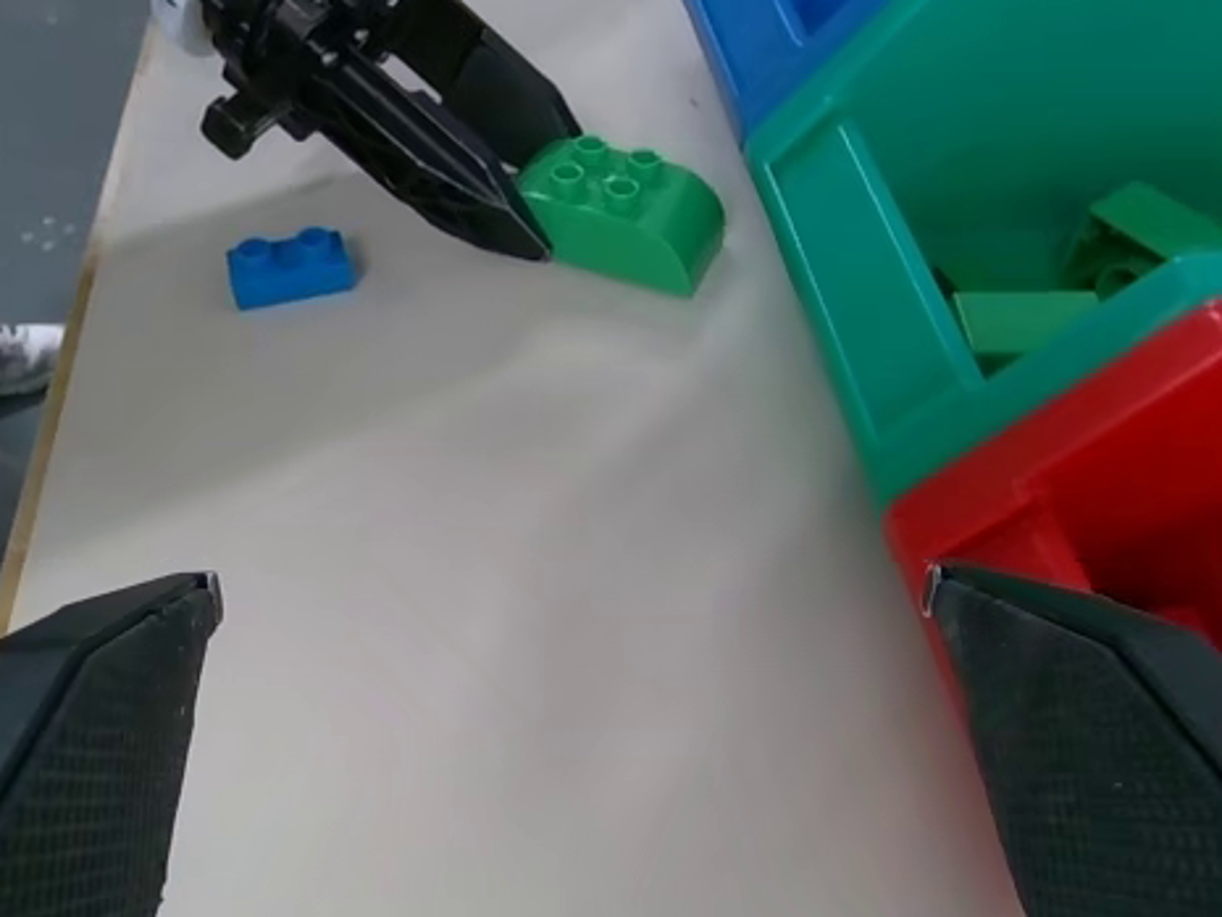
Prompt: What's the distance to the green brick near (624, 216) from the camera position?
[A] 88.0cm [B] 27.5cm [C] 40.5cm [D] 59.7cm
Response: [B]

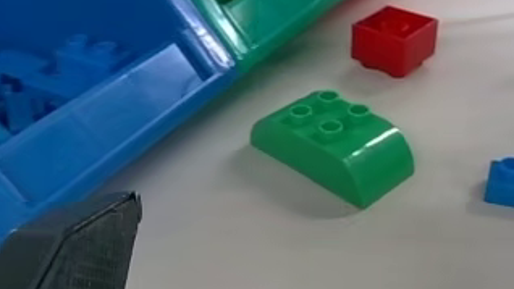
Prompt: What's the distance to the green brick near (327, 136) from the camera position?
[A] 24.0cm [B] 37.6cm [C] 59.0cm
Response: [A]

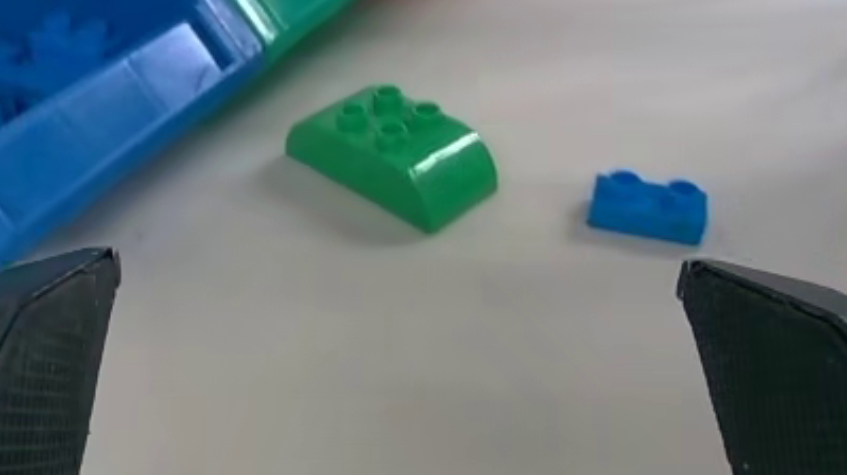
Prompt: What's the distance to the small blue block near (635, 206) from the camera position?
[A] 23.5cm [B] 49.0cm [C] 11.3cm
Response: [A]

